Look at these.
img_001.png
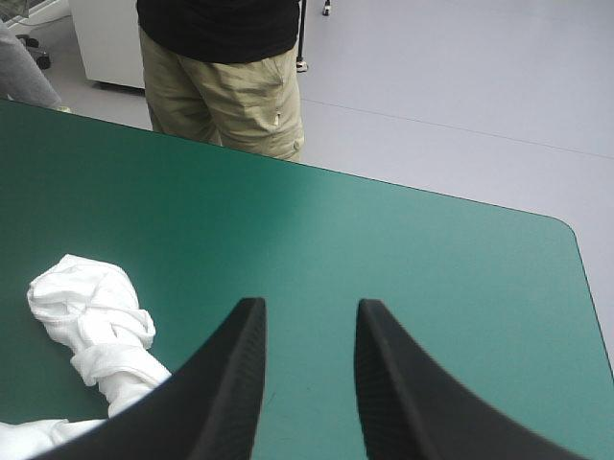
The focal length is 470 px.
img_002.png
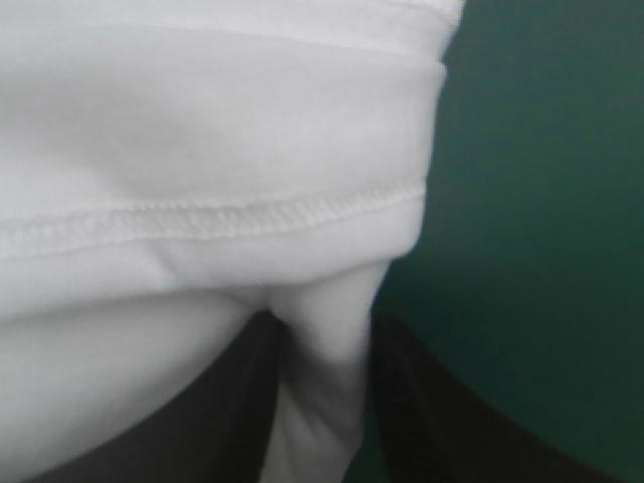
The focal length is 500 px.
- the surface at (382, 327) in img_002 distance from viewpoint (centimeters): 11.0
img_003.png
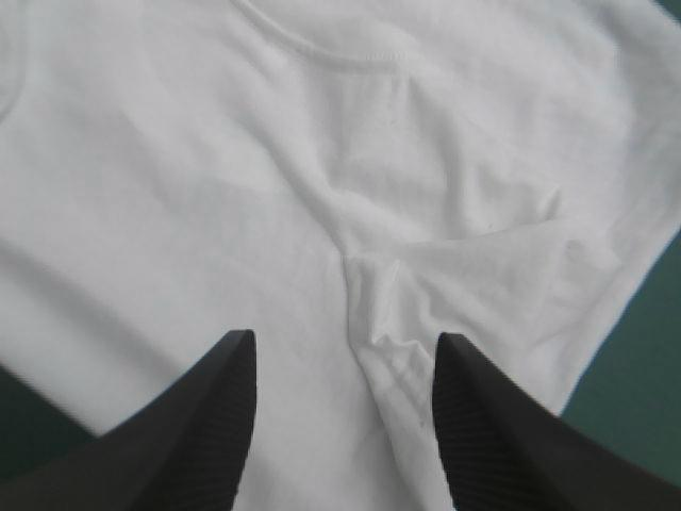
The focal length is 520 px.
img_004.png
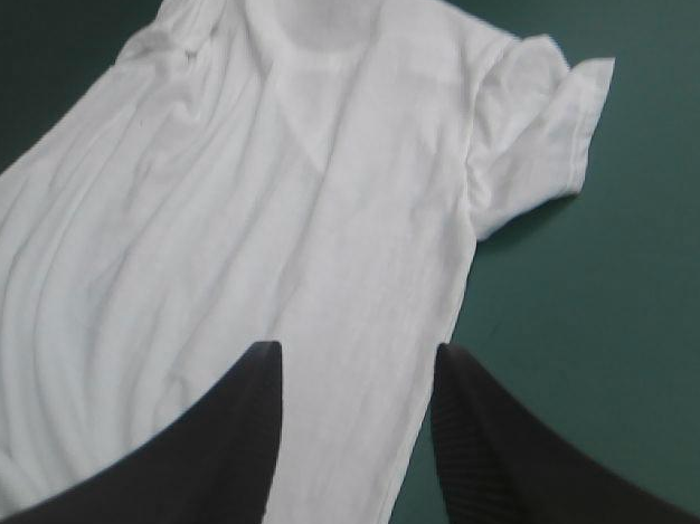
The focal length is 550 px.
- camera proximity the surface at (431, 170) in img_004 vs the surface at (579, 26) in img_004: surface at (431, 170) in img_004
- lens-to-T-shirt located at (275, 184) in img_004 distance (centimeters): 43.6
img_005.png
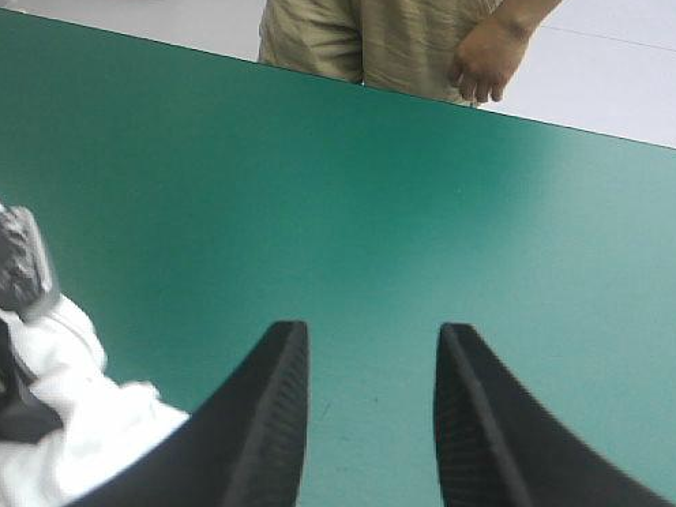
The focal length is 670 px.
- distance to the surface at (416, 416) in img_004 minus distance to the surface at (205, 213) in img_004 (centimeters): -9.4
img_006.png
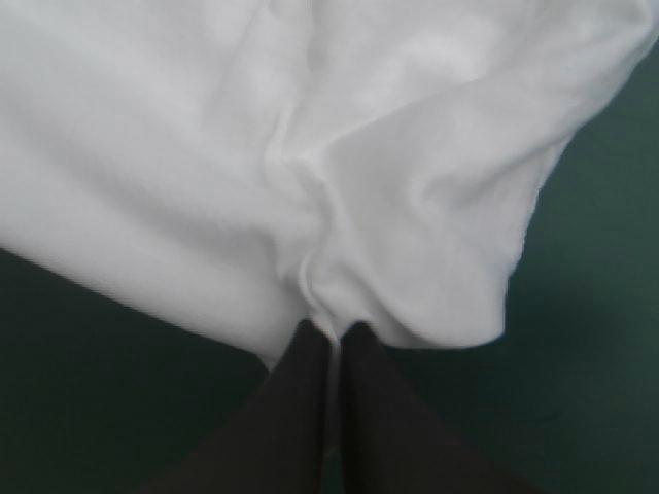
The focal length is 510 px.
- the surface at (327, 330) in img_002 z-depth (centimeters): 10.9
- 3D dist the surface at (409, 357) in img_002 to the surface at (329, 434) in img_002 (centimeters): 4.2
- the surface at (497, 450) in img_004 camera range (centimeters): 7.9
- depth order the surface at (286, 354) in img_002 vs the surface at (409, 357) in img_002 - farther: surface at (286, 354) in img_002
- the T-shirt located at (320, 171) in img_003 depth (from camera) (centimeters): 26.8
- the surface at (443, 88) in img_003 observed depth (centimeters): 27.0
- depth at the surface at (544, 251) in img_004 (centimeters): 38.5
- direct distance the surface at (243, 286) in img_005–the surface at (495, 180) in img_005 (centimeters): 28.5
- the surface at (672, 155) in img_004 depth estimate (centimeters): 41.6
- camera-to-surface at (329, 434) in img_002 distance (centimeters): 12.4
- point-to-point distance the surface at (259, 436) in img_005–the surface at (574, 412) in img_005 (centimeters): 48.8
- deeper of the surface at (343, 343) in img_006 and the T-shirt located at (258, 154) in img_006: T-shirt located at (258, 154) in img_006
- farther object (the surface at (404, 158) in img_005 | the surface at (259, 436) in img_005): surface at (404, 158) in img_005
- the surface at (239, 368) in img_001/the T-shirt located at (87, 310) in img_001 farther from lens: T-shirt located at (87, 310) in img_001
